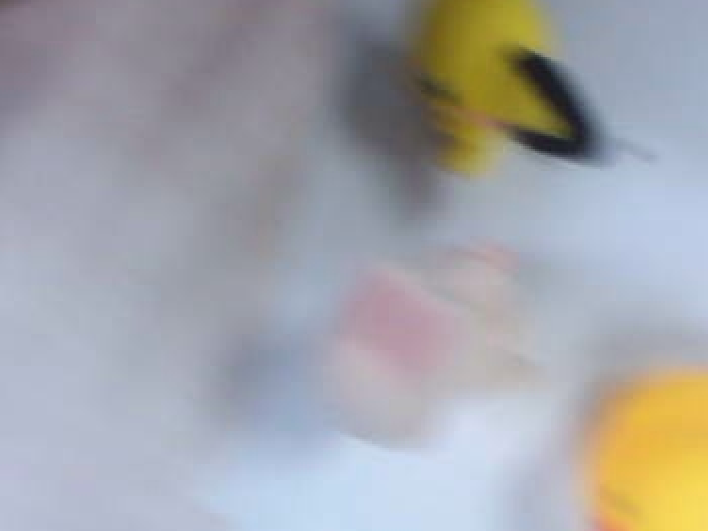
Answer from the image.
Operator: Which object, the spot at pixel 491,326 or the spot at pixel 464,222, has more distance to the camera? Reply in plain English.
Robot: The spot at pixel 464,222 is deeper.
Operator: Work out how far the spot at pixel 503,389 is from the camera's viewpoint. Use inches. A rough figure will do. Reply in plain English.
Robot: I'd say 8 inches.
Operator: depth from camera for the spot at pixel 660,188
Use inches. A rough figure will do. Reply in plain English.
Robot: I'd say 9 inches.
